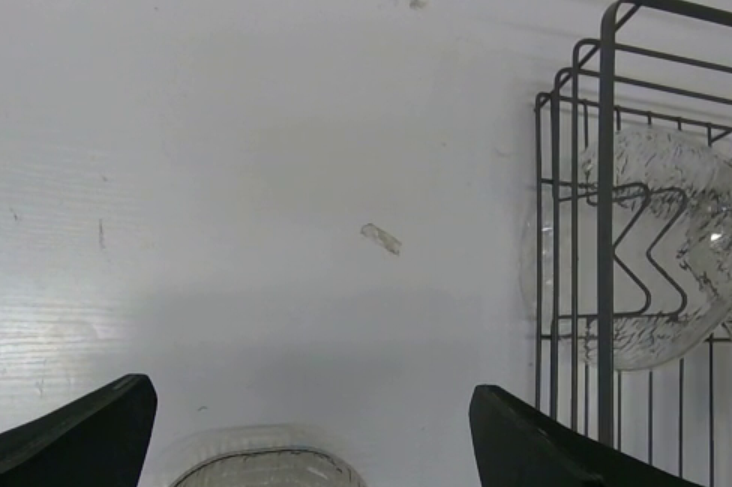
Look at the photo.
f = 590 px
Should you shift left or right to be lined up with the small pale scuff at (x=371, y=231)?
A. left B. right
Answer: B. right
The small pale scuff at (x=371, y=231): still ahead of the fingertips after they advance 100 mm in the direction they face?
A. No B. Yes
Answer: B. Yes
